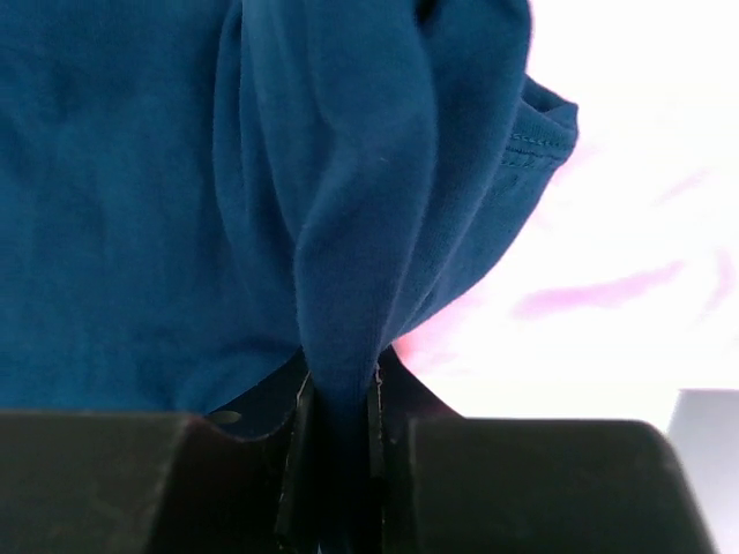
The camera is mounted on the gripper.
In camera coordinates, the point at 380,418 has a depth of 77 millimeters.
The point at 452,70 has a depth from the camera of 105 millimeters.
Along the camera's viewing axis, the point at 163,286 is 174 millimeters out.
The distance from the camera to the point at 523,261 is 225 millimeters.
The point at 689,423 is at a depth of 313 millimeters.
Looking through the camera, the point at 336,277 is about 93 millimeters away.
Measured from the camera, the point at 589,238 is 223 millimeters away.
